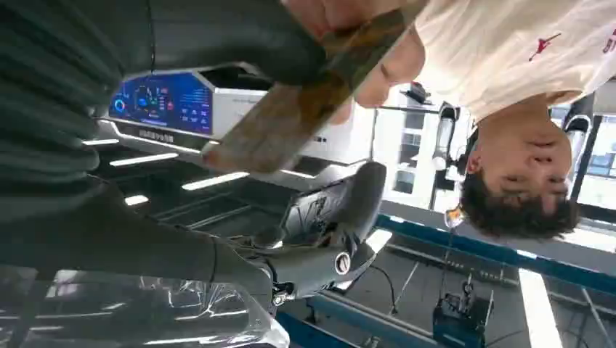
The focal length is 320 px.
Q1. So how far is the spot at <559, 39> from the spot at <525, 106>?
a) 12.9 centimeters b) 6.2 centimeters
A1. a)

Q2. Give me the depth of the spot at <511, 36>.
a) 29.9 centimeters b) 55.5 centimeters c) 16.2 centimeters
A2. b)

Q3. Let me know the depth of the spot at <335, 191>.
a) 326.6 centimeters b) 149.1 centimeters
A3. a)

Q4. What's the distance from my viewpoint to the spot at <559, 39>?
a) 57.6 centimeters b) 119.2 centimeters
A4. a)

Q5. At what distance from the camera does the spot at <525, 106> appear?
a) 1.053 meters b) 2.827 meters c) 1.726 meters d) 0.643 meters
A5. d)

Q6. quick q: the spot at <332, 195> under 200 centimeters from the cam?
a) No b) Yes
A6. a)

